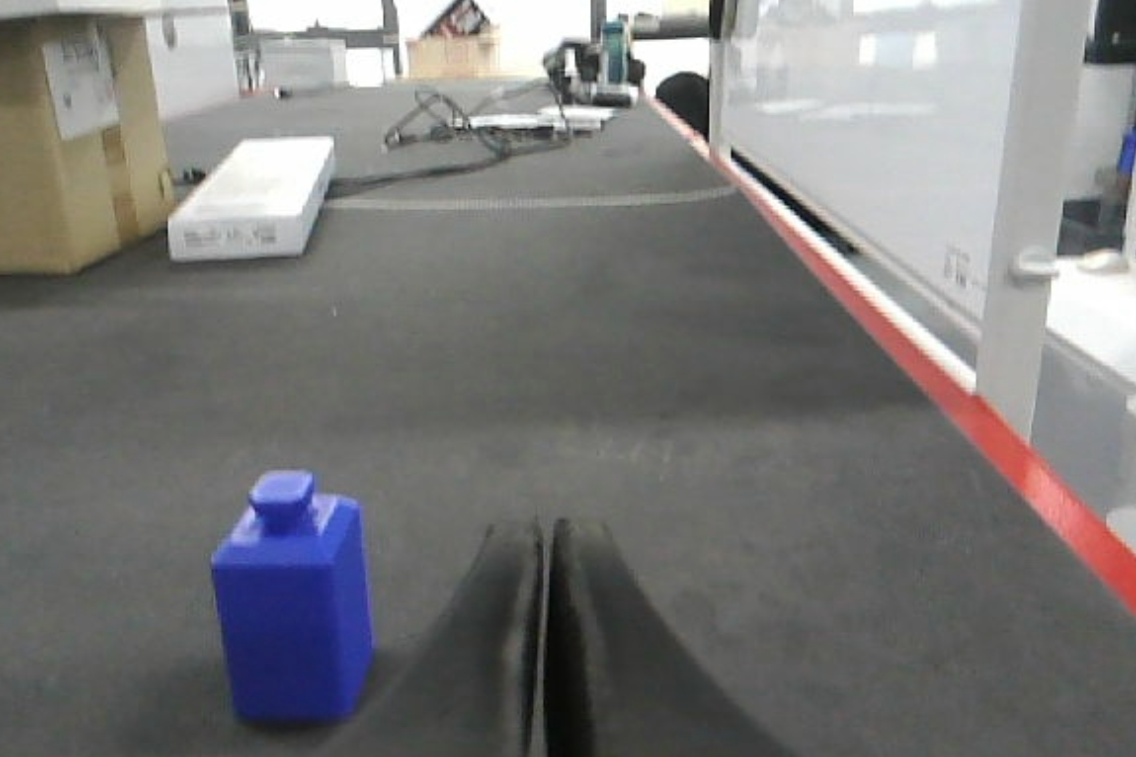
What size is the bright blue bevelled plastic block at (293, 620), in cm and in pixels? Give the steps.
Physical span ≈ 9.4 cm
Opposite edges: (279, 474), (304, 719)
Apparent span = √((304 − 279)² + (719 − 474)²) = 246 px
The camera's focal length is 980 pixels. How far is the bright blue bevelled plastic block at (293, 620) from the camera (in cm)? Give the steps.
Depth = focal length × physical span / apparent span = 980 × 9.4 / 246 = 37.4 cm
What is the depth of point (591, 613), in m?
0.099
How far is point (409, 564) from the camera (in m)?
0.477
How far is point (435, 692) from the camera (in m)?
0.084
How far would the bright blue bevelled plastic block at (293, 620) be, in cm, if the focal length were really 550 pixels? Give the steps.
Depth = focal length × physical span / apparent span = 550 × 9.4 / 246 = 21.0 cm
